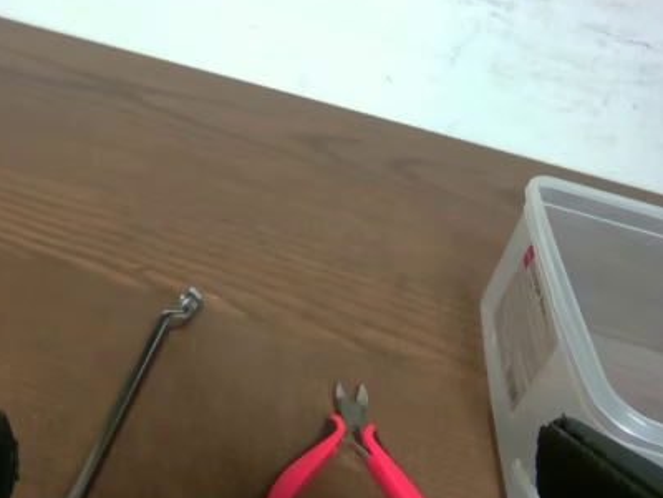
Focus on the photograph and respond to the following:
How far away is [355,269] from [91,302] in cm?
17.9

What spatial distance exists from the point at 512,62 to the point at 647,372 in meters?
0.312

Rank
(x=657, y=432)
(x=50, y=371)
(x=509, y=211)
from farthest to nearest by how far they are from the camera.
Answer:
(x=509, y=211) > (x=50, y=371) > (x=657, y=432)

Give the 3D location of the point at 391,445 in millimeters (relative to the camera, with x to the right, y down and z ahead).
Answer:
(31, 103, 285)

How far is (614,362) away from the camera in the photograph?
382 mm

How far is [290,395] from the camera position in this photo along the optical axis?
0.960ft

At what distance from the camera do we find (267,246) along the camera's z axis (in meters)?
0.383

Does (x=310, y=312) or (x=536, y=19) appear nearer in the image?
(x=310, y=312)

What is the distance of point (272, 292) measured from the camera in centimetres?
34.9

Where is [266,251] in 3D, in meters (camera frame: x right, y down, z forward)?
(-0.047, 0.002, 0.380)

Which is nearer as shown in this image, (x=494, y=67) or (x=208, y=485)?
(x=208, y=485)

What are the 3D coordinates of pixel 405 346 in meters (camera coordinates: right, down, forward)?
(0.045, 0.061, 0.345)

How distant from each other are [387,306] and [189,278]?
132mm

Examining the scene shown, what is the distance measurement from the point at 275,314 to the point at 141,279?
87 millimetres

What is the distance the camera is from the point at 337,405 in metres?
0.290

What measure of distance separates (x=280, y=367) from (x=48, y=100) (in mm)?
342

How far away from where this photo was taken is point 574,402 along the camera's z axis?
230 millimetres

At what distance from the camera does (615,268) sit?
0.378 m

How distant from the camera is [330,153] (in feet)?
1.678

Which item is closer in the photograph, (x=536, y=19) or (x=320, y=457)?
(x=320, y=457)

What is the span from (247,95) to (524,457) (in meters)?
0.436

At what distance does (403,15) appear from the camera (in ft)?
1.721

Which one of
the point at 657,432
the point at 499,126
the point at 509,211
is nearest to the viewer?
the point at 657,432
